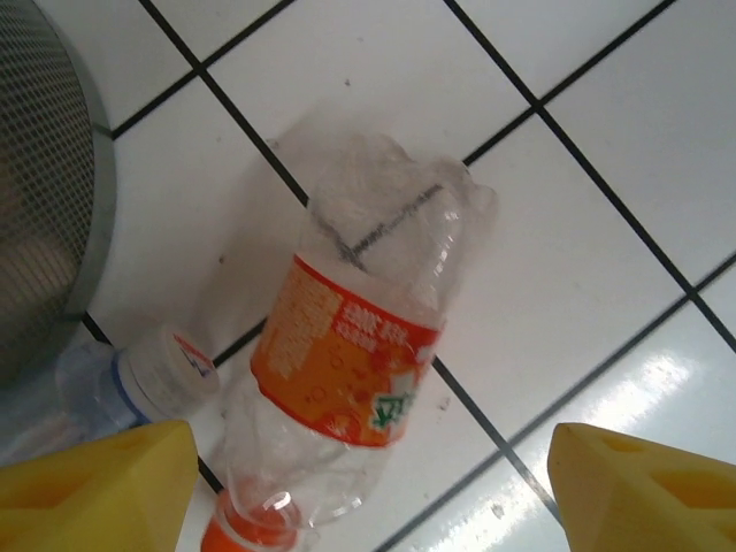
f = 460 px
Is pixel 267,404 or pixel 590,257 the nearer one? pixel 267,404
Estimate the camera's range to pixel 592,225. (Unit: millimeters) 186
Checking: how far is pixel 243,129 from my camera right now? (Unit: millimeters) 187
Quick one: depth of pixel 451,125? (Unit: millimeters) 187
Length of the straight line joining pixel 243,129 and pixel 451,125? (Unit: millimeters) 86
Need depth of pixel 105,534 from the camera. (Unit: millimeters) 64
